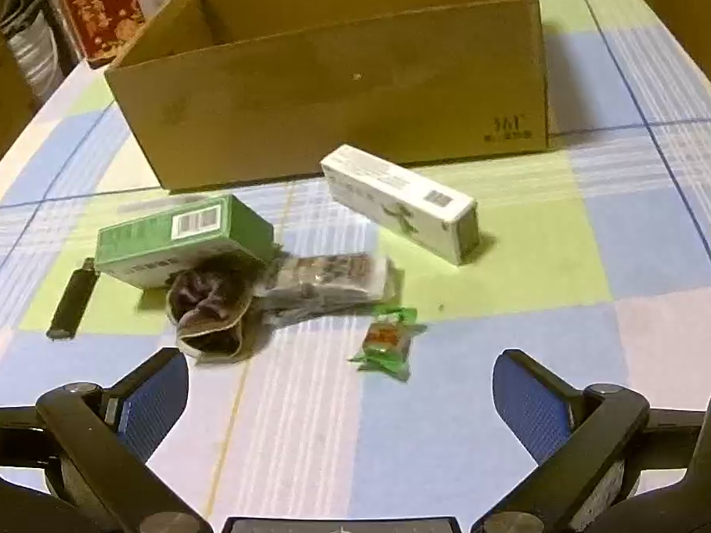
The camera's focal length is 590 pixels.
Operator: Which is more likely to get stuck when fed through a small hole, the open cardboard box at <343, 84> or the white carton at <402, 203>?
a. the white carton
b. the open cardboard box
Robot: b. the open cardboard box
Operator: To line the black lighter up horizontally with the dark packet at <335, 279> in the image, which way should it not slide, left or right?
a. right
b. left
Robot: b. left
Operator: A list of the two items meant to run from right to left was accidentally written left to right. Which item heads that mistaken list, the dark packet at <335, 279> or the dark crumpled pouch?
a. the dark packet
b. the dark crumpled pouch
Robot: b. the dark crumpled pouch
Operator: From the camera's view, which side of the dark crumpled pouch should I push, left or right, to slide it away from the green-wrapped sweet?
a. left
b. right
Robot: b. right
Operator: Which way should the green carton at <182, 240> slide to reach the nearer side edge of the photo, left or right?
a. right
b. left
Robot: b. left
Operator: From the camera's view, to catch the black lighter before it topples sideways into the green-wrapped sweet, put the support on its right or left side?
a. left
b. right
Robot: b. right
